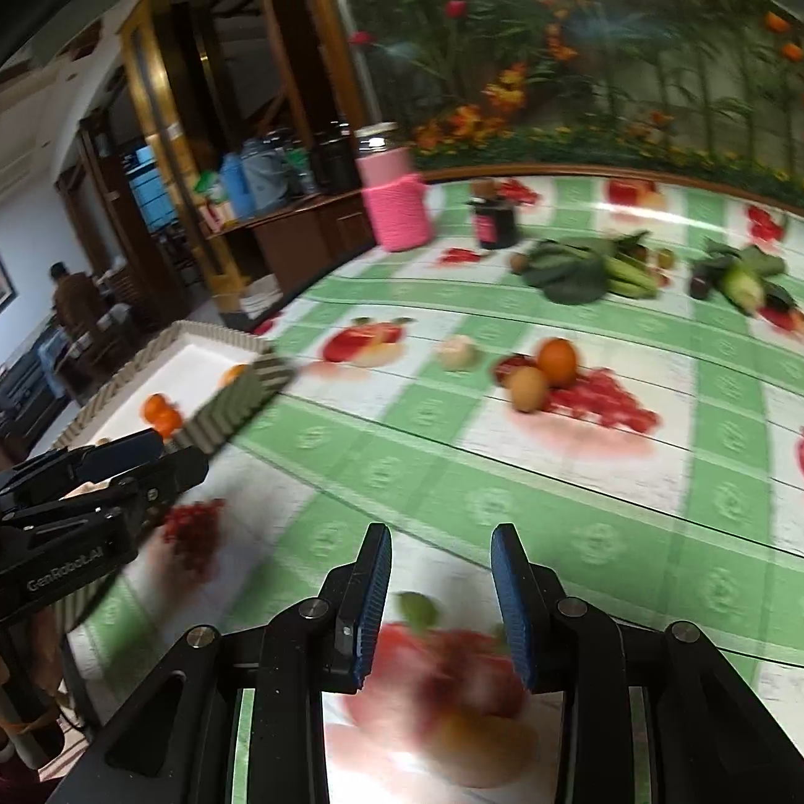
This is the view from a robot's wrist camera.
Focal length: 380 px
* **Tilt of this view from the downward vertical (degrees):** 51°
